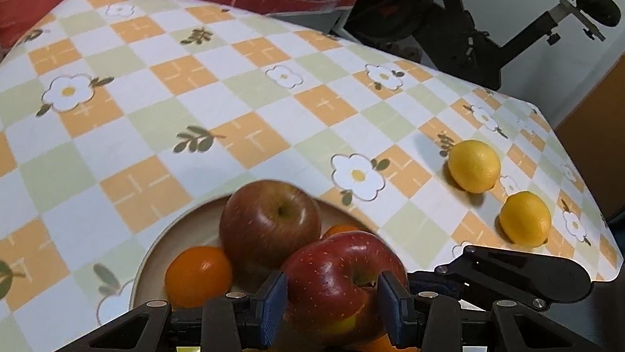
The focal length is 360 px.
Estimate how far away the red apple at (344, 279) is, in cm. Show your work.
Actual size ≈ 5.0 cm
Opposite edges: (339, 233), (352, 342)
Size in pixels = √((352 - 339)² + (342 - 233)²) = 110 px
Distance from the camera = focal length × actual size / size in pixels = 360 × 5.0 / 110 = 16.4 cm
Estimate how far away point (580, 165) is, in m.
0.85
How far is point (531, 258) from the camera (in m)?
0.20
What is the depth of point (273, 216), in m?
0.21
